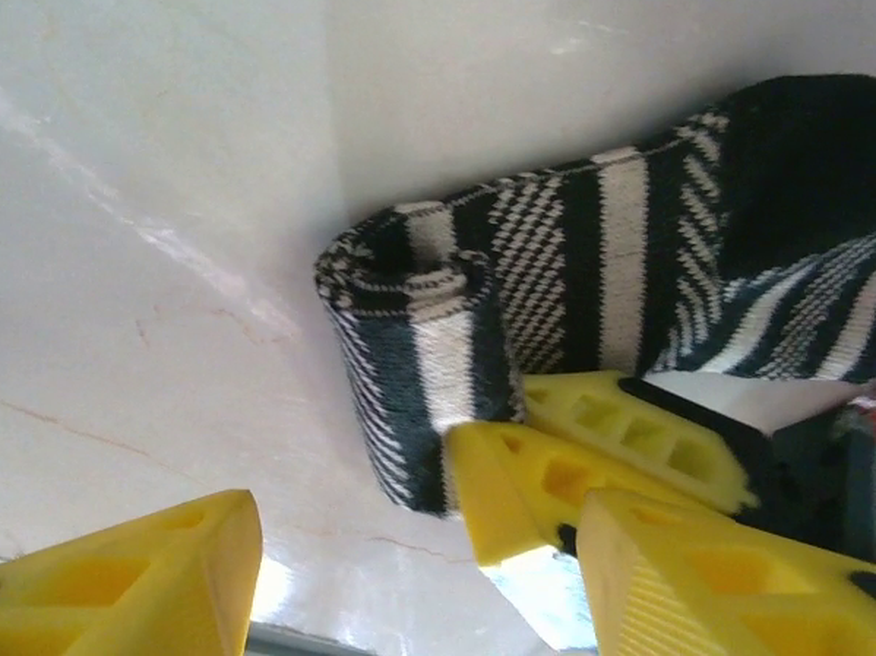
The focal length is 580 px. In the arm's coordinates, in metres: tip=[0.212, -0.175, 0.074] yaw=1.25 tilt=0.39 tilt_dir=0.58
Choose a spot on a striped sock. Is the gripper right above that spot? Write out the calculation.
Striped sock: pixel (423, 320)
Going straight down, the gripper lands at: (370, 388)
Error right in the picture: about 0.011 m
Error up in the picture: about 0.017 m
Picture right, in the arm's axes = (cos(yaw), sin(yaw)) = (cos(1.25), sin(1.25)) = (0.315, 0.949)
Picture up, in the arm's axes = (-sin(yaw), cos(yaw)) = (-0.949, 0.315)
Move = error right * picture right + error up * picture up = 0.011 * (0.315, 0.949) + 0.017 * (-0.949, 0.315) = (-0.013, 0.016) m
Goal = tip + move = (0.212, -0.175) + (-0.013, 0.016) = (0.199, -0.159) m
Distance to move = sqrt((-0.013)^2 + 0.016^2) = 0.021 m
Lined up (within 0.02 m)? 0.021 >= 0.02, so no
